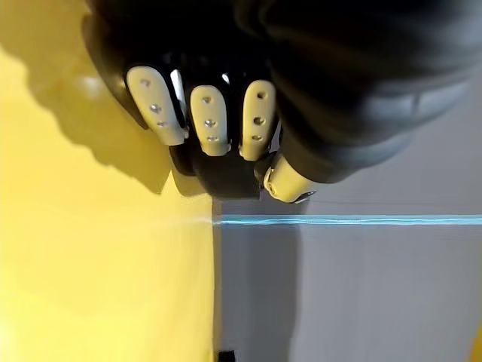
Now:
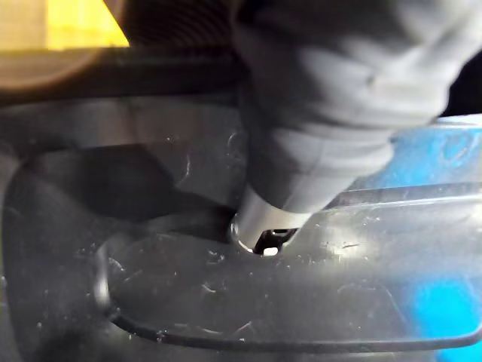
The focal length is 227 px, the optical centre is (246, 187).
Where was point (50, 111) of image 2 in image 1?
out of view
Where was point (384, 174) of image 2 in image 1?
out of view
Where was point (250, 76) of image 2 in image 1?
on the gripper
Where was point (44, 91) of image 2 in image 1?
out of view
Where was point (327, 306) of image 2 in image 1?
out of view
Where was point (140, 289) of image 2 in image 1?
out of view
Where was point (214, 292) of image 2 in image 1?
out of view
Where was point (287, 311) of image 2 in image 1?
out of view
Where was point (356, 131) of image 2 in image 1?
moved
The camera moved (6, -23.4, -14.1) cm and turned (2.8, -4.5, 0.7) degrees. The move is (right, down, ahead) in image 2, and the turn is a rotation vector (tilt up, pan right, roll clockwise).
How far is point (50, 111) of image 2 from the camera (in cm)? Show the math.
Match in image 1: out of view, so can't triangulate
Depth by eye: about 10.5 cm
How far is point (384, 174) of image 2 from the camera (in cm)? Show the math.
Match in image 1: out of view, so can't triangulate
Depth by eye: about 12.2 cm
